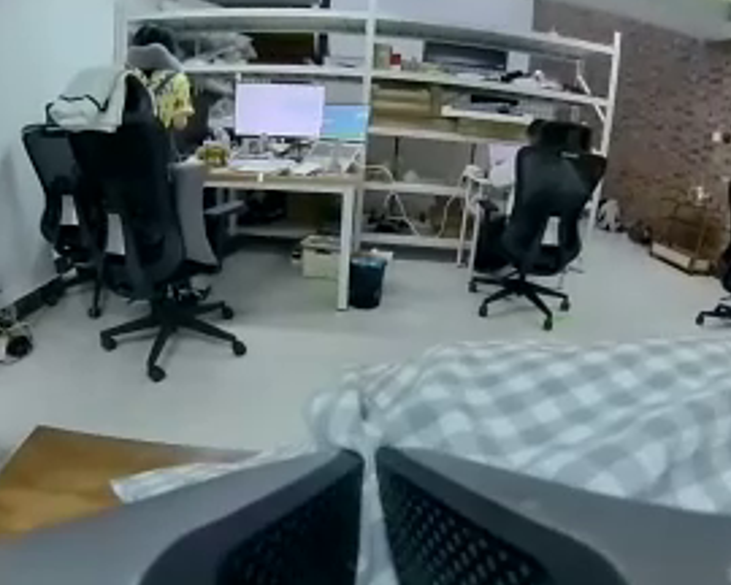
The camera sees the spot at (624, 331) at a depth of 2.17 m.
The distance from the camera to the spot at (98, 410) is 1.25 m.
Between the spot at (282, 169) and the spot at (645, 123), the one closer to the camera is the spot at (282, 169).
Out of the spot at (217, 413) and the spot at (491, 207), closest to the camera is the spot at (217, 413).
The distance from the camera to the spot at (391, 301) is 2.28 m.
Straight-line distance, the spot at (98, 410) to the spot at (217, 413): 0.41 m.
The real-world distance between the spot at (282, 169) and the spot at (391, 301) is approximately 0.92 m.
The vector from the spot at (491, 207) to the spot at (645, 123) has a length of 2.90 m.
